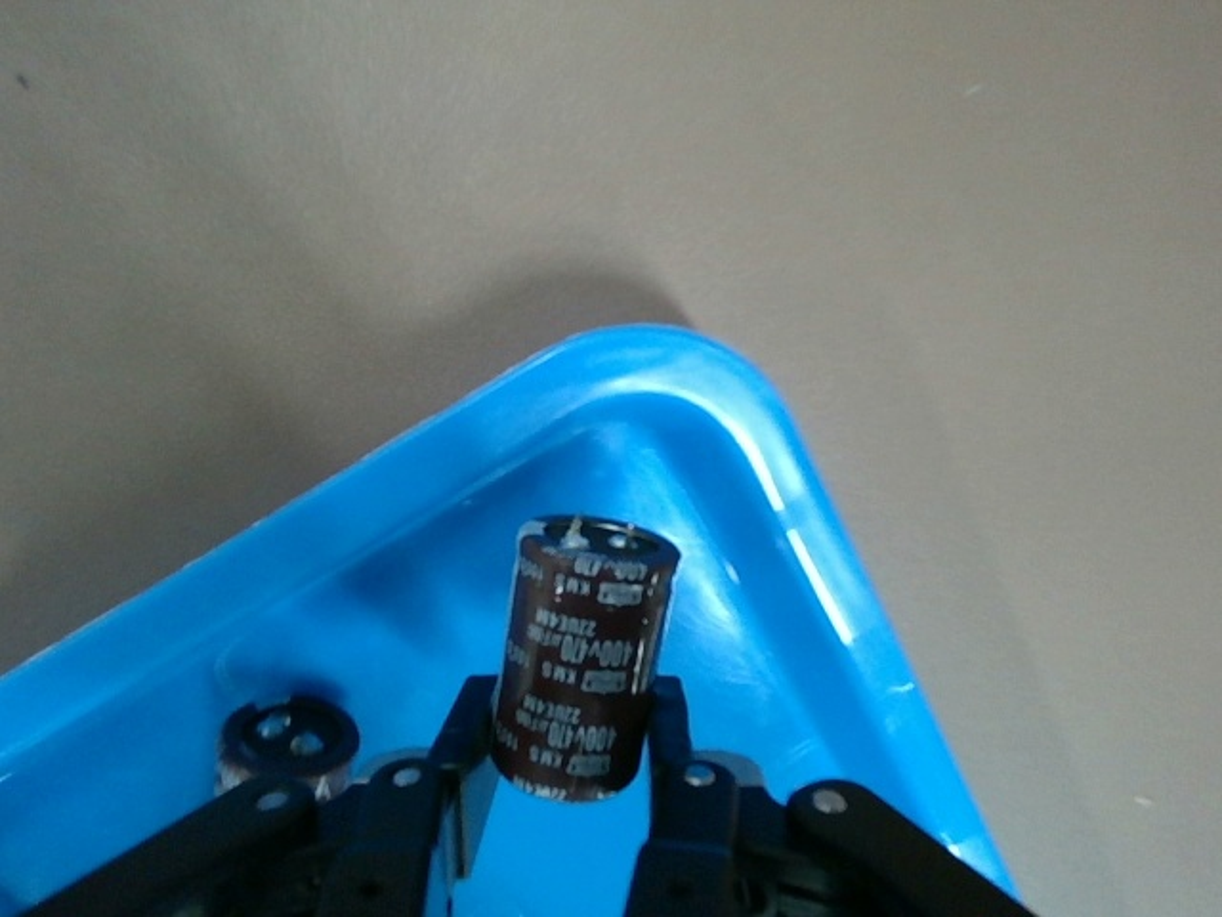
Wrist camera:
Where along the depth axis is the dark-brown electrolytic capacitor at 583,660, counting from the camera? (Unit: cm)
12 cm.
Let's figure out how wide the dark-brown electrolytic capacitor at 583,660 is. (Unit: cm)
3 cm.
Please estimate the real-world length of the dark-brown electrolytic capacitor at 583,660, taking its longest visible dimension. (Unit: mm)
49 mm.
